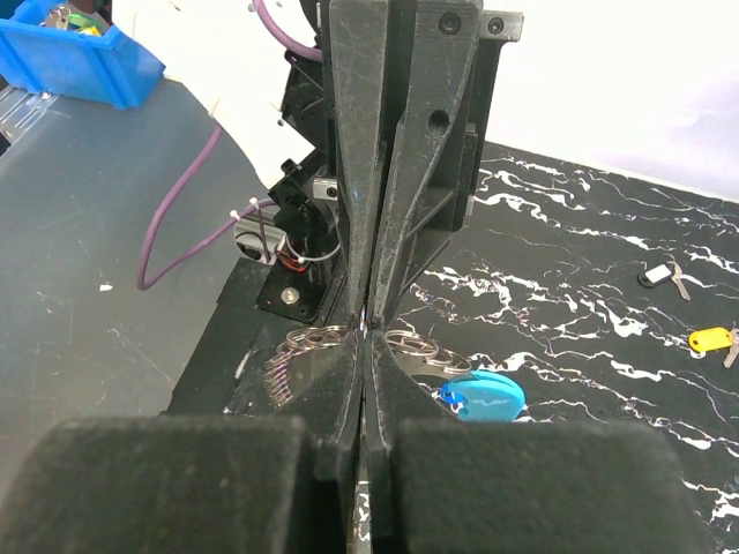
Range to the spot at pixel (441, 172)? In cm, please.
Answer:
17.6
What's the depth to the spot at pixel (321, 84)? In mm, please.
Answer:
293
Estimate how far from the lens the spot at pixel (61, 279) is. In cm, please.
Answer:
51.3
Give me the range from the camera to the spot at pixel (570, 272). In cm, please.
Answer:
53.8
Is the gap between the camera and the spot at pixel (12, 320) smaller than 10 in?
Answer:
no
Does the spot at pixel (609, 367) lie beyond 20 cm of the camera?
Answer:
yes
